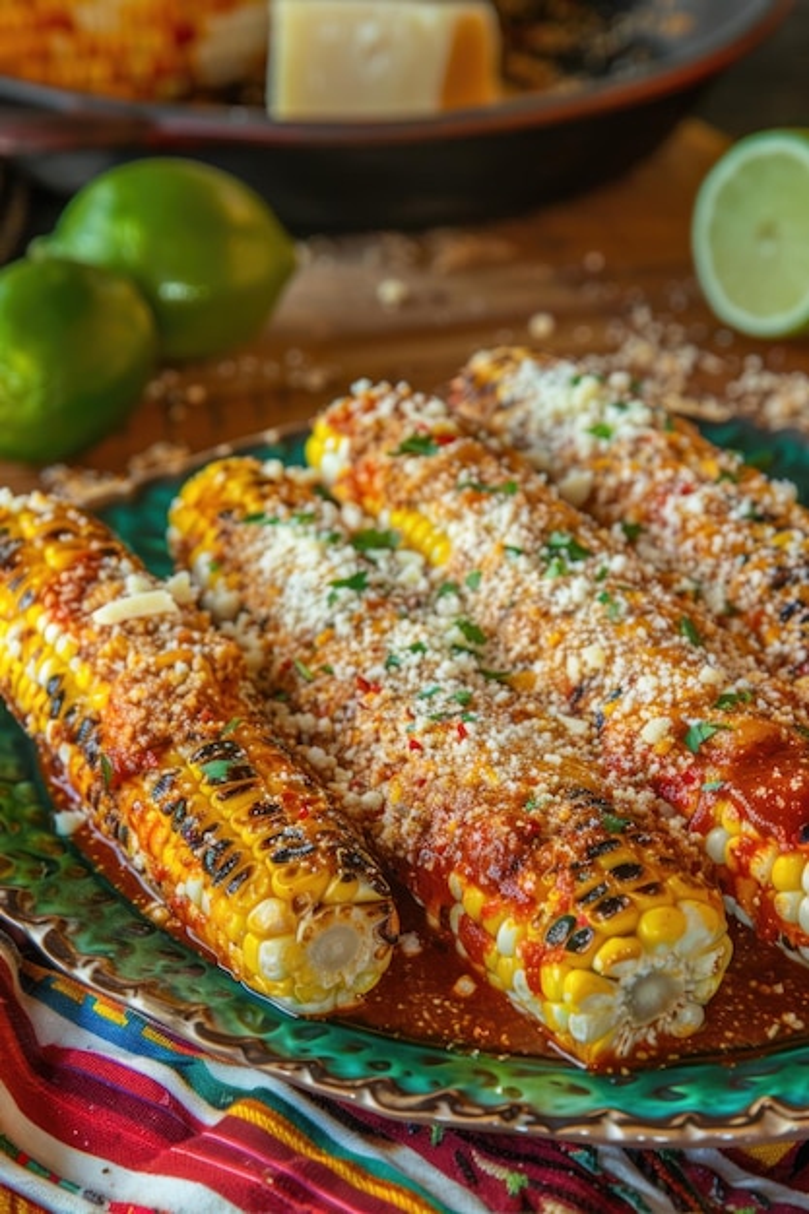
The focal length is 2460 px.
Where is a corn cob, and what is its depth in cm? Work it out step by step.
Location: (454, 768)
Edge pixels: (198, 478), (687, 1030)
Apparent size = √((687 − 198)² + (1030 − 478)²) = 737 px
Real size ≈ 13.8 cm
Distance = focal length × real size / apparent size = 2460 × 13.8 / 737 = 46.1 cm
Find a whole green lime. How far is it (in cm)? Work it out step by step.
Location: (181, 249)
Edge pixels: (78, 191), (276, 301)
Apparent size = √((276 − 78)² + (301 − 191)²) = 227 px
Real size ≈ 6.1 cm
Distance = focal length × real size / apparent size = 2460 × 6.1 / 227 = 66.1 cm
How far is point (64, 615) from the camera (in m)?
0.490
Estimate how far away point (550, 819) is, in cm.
44.2
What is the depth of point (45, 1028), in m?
0.468
